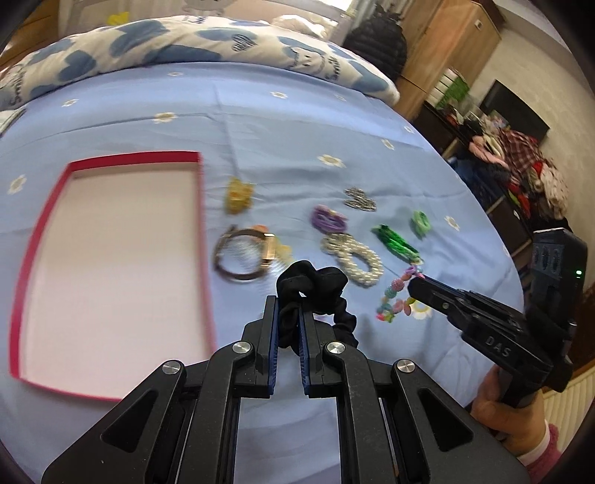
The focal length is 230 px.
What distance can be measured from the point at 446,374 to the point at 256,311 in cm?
26.2

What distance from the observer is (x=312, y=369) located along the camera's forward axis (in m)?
0.069

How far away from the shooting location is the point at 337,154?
1.429 ft

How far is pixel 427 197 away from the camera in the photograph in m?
0.478

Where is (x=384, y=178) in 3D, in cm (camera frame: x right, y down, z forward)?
(20.8, -14.1, 44.6)

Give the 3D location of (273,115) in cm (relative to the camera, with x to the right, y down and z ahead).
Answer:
(-3.0, -28.5, 45.1)

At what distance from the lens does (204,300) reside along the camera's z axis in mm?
192

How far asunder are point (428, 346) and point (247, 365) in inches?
10.20

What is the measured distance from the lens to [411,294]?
17.4 cm

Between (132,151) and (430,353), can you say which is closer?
(430,353)

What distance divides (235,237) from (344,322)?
0.511 ft

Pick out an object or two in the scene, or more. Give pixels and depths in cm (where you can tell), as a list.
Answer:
- pearl bracelet (353, 258)
- blue bedsheet (260, 112): 44.5 cm
- red-rimmed tray (197, 208): 25.5 cm
- gold bangle (242, 256)
- black scrunchie (316, 283): 12.1 cm
- purple band (329, 219)

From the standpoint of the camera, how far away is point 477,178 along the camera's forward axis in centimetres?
130.7

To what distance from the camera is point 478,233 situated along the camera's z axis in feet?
1.563

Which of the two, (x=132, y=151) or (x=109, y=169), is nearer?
(x=109, y=169)

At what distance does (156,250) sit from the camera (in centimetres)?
20.8

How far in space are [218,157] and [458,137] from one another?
6.430ft

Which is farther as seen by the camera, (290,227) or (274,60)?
(274,60)
